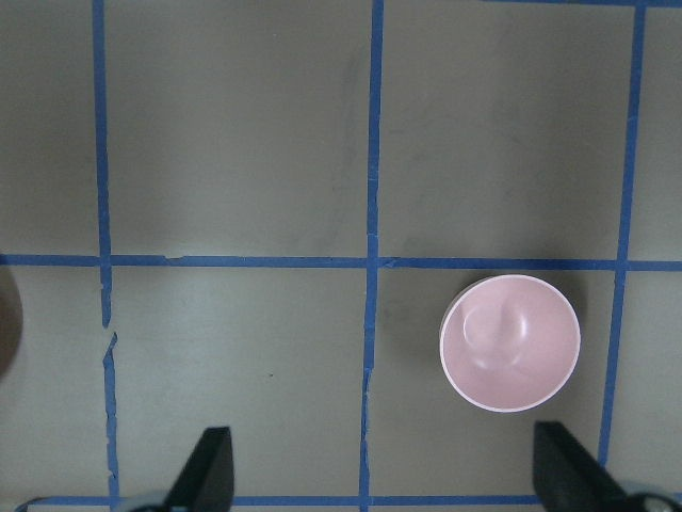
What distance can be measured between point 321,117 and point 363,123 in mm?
38

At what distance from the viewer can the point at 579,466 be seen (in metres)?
0.119

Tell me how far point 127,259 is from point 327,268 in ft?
0.598

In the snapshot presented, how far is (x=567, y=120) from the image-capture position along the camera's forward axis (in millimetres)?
447

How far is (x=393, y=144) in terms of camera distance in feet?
1.462

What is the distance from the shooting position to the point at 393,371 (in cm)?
47.1

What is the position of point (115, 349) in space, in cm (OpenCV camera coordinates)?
(-21.0, 8.5, 45.9)

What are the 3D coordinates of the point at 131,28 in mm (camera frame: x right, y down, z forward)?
(-183, -199, 428)

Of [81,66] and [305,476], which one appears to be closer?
[81,66]

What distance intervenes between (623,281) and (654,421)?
0.479 ft

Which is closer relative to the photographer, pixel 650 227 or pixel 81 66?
pixel 81 66

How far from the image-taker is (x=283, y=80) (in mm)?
436

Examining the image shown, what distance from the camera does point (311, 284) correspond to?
0.458 meters

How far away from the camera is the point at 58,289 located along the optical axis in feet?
1.480

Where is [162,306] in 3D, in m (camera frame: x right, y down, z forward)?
(-0.166, 0.045, 0.455)

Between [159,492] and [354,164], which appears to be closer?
[354,164]

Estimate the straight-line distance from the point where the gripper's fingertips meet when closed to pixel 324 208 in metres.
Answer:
0.309

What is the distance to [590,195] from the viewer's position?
1.497 ft

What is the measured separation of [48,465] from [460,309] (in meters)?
0.419

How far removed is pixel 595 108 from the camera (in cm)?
44.7

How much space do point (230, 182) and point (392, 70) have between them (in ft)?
0.575

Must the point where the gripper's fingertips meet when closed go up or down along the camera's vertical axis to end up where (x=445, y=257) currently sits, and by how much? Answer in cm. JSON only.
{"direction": "up", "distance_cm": 5.8}

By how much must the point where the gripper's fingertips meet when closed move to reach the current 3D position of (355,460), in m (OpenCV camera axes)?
(0.000, 0.138, 0.318)

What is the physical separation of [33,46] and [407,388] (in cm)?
45.5

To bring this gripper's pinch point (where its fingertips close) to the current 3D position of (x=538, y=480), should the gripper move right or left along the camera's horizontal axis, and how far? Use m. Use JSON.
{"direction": "right", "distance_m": 0.045}
